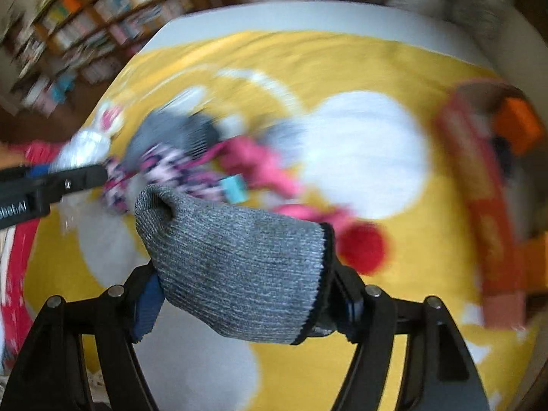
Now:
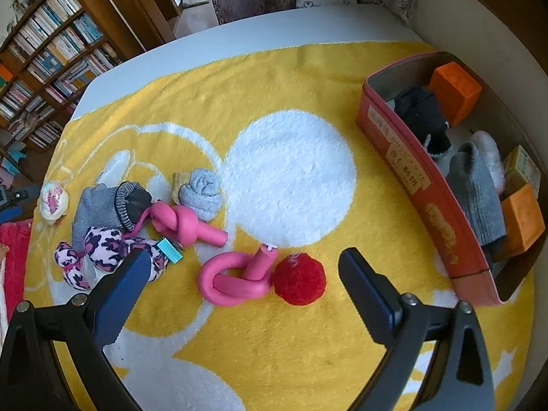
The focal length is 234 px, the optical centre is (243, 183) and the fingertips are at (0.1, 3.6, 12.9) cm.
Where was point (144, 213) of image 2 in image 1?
[216, 145]
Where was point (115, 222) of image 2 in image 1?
[181, 148]
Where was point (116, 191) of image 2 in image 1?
[186, 120]
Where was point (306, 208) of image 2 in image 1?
[379, 185]
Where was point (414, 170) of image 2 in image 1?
[480, 181]
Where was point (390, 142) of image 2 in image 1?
[464, 149]
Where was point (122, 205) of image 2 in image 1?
[192, 133]
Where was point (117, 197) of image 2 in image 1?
[185, 126]
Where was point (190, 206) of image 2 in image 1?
[269, 150]
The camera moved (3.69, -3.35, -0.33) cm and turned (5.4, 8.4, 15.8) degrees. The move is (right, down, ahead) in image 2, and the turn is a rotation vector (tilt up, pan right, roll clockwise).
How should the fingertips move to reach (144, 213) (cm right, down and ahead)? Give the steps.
In image 1: (216, 145)
Lens distortion: too large to triangulate
Estimated depth ≈ 21.8 cm
Right of the camera ≈ -9.9 cm
Down from the camera ≈ 3.0 cm
Offset = (right, down, depth) - fingertips = (-9.9, 3.0, 21.8) - (0.1, 3.6, 12.9) = (-10.0, -0.6, 8.9) cm
Between the fingers? no
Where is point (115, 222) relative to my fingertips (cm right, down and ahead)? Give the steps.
In image 1: (181, 148)
Lens distortion: too large to triangulate
Estimated depth ≈ 20.3 cm
Right of the camera ≈ -12.5 cm
Down from the camera ≈ 3.9 cm
Offset = (right, down, depth) - fingertips = (-12.5, 3.9, 20.3) - (0.1, 3.6, 12.9) = (-12.6, 0.3, 7.4) cm
Between the fingers? no
